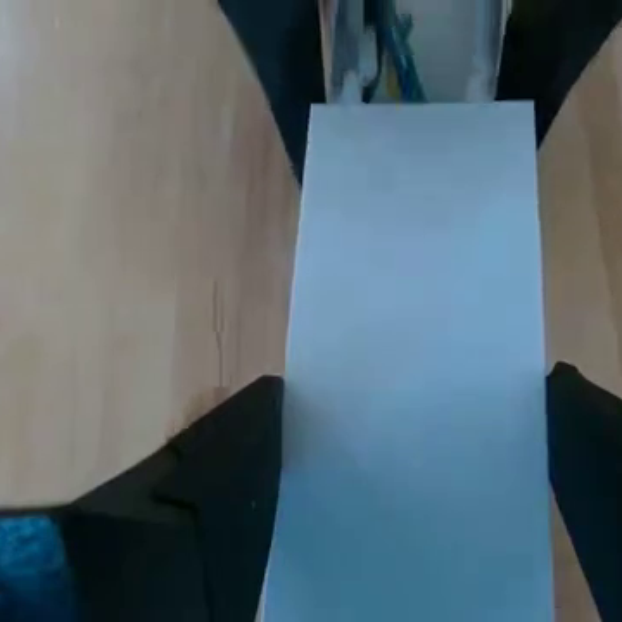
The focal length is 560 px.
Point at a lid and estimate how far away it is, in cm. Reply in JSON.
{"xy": [410, 346], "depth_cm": 10.2}
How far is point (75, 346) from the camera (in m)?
0.170
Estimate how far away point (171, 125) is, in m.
0.195
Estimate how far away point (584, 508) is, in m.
0.088
